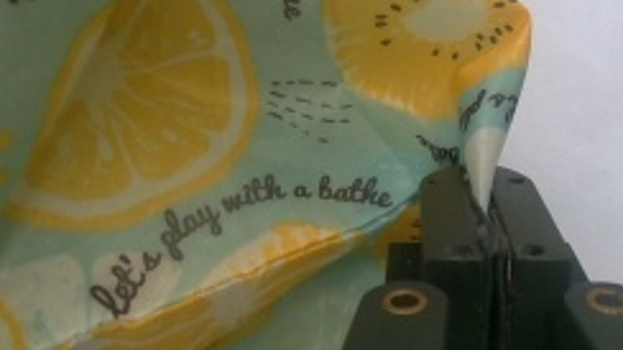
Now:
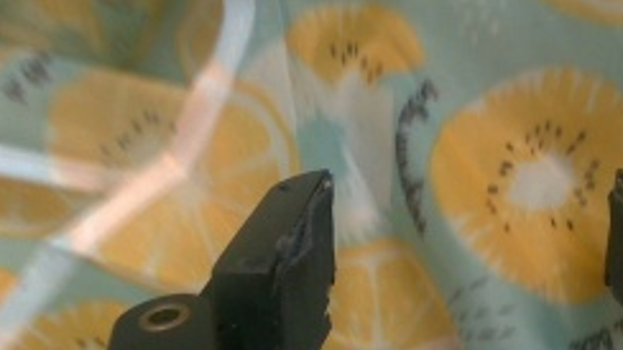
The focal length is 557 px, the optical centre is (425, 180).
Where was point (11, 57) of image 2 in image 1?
out of view
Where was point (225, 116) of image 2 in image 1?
out of view
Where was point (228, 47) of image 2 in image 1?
out of view
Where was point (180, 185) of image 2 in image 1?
out of view
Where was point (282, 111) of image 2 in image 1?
out of view
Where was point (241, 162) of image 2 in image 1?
out of view
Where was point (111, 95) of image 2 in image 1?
out of view
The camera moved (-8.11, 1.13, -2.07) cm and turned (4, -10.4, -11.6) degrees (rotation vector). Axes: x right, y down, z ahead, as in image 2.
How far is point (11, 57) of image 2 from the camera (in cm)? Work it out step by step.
Match in image 1: out of view, so can't triangulate
Depth by eye ≈ 13.7 cm
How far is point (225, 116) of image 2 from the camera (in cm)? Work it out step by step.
Match in image 1: out of view, so can't triangulate
Depth by eye ≈ 13.4 cm
